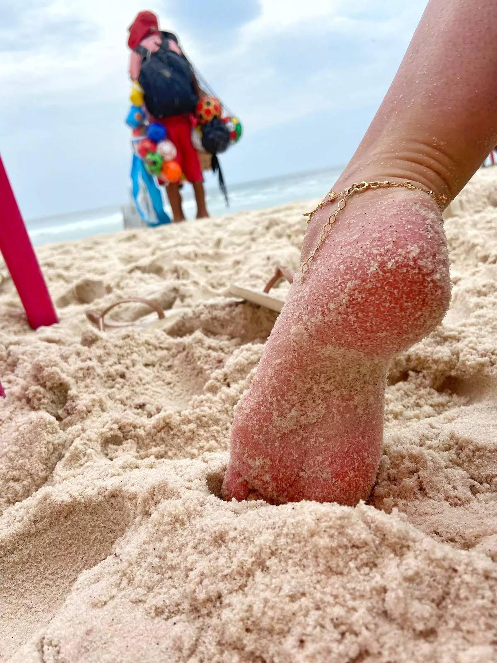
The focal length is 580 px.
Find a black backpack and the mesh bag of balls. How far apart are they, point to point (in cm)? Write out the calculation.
Black backpack: pixel (166, 81), depth ≈ 449.4 cm
Mesh bag of balls: pixel (152, 141), depth ≈ 474.4 cm
Difference in the image plane ≈ 41.0 cm
Depth difference = 474.4 − 449.4 = 25.0 cm
Distance = √(difference in the image plane² + depth difference²) = √(41.0² + 25.0²) = 48.0 cm
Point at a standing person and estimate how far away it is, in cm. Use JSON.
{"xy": [167, 101], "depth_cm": 458.1}
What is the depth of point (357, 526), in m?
1.526
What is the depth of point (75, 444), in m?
1.870
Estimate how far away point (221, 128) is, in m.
4.809
